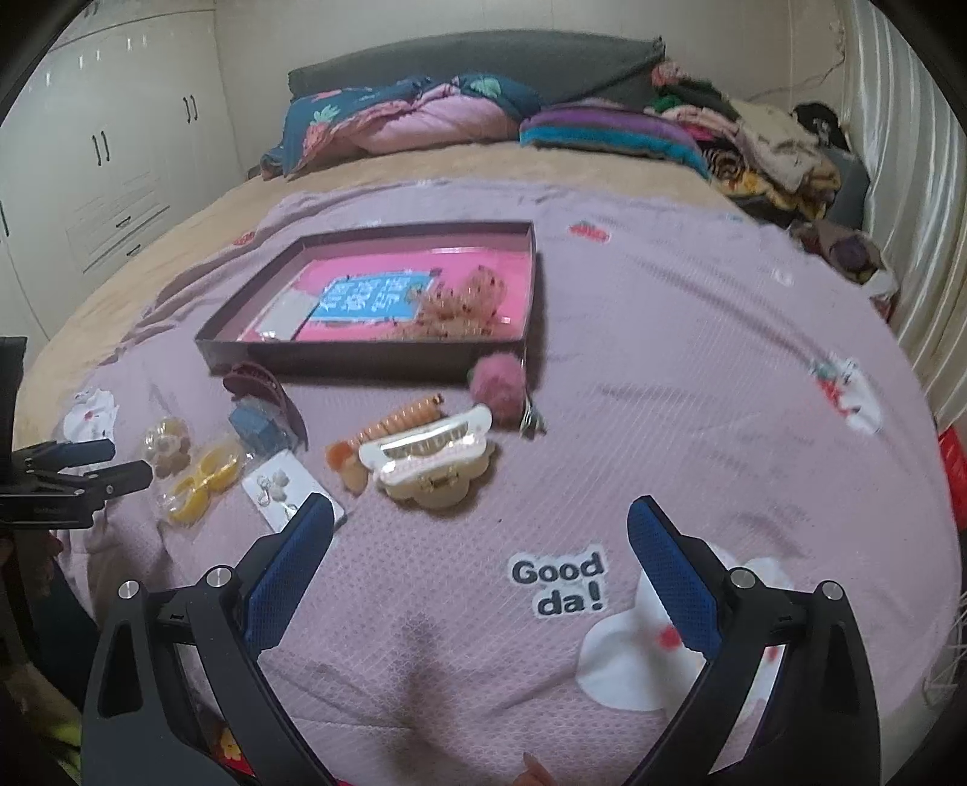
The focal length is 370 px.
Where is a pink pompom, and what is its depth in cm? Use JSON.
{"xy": [498, 383], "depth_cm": 21.3}
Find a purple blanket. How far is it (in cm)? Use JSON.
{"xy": [713, 372], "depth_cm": 24.3}
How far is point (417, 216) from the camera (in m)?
0.499
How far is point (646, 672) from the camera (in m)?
0.120
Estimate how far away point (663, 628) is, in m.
0.133
